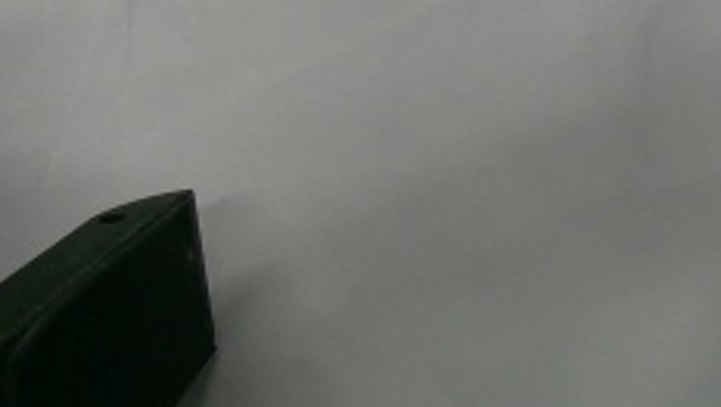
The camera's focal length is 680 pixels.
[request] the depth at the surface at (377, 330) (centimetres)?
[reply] ~9.8 centimetres
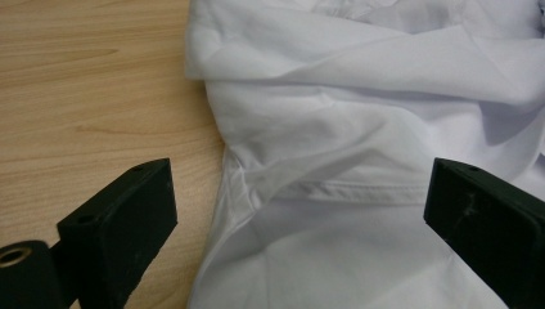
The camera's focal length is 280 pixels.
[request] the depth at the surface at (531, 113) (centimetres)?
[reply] ~15.4 centimetres
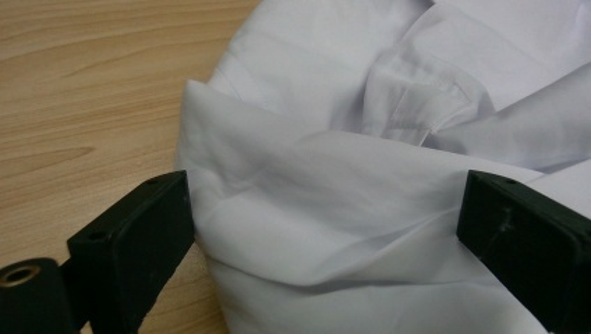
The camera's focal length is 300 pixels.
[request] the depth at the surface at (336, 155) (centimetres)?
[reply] ~8.1 centimetres
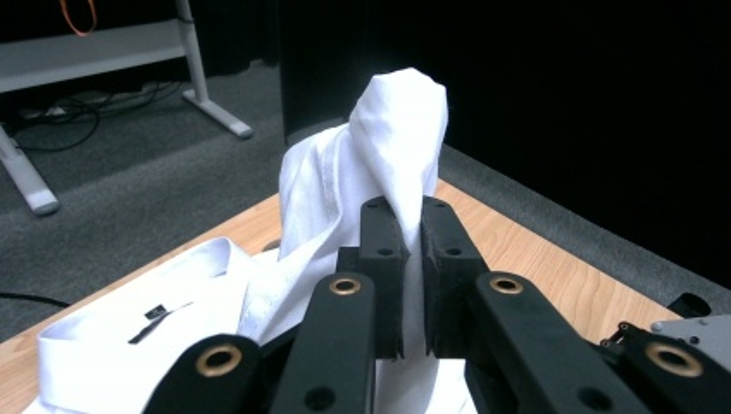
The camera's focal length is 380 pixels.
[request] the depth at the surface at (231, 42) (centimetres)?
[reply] ~199.8 centimetres
